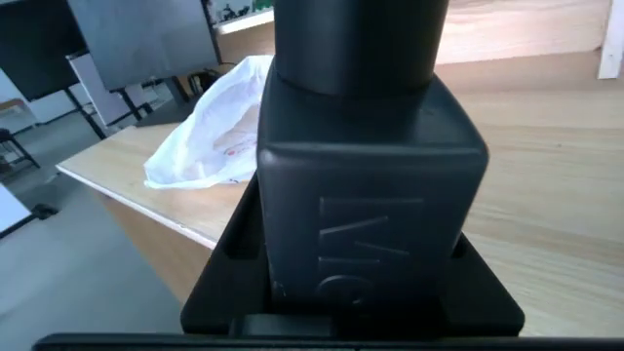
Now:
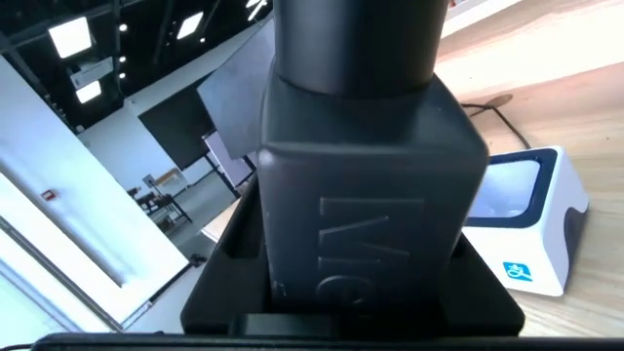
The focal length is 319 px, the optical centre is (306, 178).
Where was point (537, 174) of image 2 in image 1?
hidden
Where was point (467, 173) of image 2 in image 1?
on the gripper
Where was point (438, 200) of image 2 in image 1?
on the gripper
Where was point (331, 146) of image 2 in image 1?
on the gripper
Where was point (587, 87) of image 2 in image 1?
[449, 75]
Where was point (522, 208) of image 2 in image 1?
hidden
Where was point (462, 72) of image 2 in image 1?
hidden
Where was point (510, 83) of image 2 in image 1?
hidden
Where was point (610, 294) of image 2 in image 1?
hidden
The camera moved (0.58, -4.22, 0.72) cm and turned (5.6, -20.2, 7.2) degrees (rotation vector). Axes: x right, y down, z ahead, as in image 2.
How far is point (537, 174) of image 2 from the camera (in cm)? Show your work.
In image 1: hidden, so can't triangulate
Depth by eye ~ 26.1 cm
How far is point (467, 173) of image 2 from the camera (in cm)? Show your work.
In image 1: it moves with the camera, so can't triangulate
Depth by eye ~ 5.1 cm
